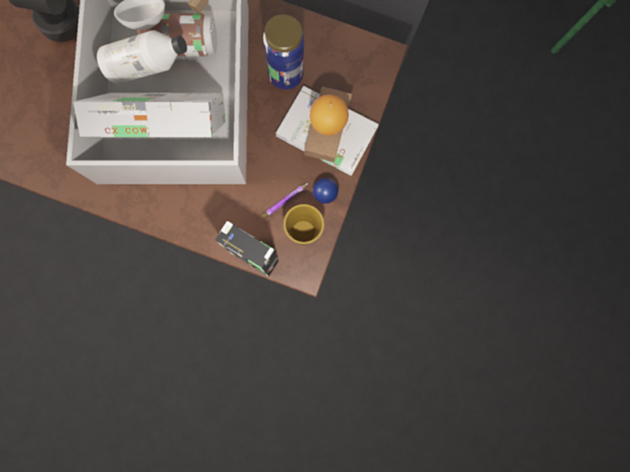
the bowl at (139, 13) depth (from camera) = 86.1 cm.
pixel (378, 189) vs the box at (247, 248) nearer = The box at (247, 248).
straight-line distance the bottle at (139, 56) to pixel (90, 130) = 16.2 cm.
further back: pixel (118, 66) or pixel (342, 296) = Pixel (342, 296).
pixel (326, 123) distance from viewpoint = 81.7 cm.
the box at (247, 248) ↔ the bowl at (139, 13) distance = 54.1 cm.
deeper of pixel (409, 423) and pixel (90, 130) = Pixel (409, 423).
